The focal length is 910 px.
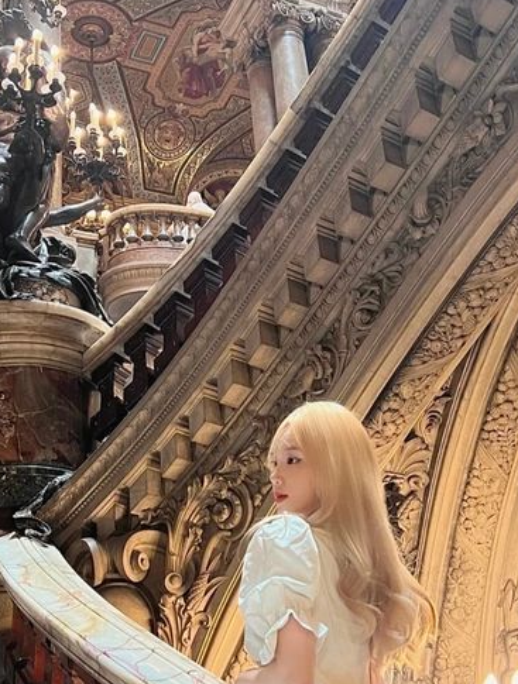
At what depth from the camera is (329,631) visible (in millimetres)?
1261

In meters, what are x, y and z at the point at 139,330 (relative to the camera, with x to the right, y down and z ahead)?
(-0.55, -0.05, 4.19)

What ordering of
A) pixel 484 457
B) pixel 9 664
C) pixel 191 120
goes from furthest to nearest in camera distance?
pixel 191 120
pixel 484 457
pixel 9 664

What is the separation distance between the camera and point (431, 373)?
3.65 metres

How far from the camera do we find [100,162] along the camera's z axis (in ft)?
20.9

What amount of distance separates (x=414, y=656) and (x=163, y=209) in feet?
31.7

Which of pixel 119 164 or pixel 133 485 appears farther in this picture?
pixel 119 164

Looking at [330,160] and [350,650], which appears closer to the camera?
[350,650]

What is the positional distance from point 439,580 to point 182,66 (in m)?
13.5

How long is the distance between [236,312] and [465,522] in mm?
1501

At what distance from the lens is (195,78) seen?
53.5 feet

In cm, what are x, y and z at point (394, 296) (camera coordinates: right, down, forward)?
(51, -17, 340)

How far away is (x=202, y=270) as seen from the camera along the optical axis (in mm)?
3965

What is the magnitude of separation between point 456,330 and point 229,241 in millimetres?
1041

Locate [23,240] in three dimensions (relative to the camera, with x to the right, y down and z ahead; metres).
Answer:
(-1.20, -0.52, 4.73)

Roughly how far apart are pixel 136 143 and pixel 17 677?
14448mm

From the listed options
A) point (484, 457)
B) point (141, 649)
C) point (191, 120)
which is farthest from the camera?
point (191, 120)

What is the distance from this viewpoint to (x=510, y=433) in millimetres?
4022

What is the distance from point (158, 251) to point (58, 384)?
8.28 meters

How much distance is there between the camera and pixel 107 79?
16134 millimetres

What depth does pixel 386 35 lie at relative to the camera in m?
3.23

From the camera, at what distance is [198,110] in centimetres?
1682

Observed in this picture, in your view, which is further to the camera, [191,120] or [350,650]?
[191,120]
